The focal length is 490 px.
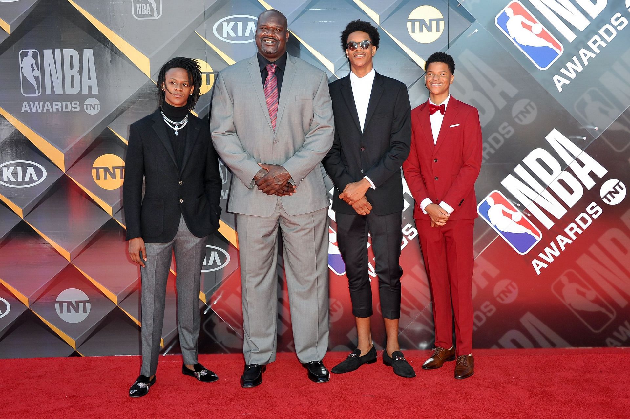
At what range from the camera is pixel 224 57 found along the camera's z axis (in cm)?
333

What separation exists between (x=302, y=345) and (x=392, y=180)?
1.12 meters

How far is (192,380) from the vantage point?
2891 mm

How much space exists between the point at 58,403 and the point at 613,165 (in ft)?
12.3

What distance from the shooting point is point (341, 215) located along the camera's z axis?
9.78 ft

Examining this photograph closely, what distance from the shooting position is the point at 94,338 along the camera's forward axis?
11.3 ft

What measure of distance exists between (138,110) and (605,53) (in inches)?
126

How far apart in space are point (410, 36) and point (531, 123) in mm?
1020

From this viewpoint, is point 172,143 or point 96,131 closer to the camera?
point 172,143

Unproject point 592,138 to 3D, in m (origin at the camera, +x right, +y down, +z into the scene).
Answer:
(1.89, -0.49, 3.33)

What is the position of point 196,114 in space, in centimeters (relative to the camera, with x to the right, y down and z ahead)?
(-81, -65, 336)

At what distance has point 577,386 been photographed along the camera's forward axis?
2721 millimetres

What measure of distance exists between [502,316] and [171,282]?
2.34m

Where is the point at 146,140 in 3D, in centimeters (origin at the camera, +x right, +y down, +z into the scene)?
(-92, -38, 267)

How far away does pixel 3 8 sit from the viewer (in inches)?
131

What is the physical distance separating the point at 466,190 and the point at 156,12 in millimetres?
2375

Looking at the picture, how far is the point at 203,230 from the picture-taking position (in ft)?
9.07

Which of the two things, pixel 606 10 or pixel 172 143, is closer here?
pixel 172 143

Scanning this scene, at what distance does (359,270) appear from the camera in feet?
9.84

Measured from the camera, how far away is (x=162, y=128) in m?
2.71
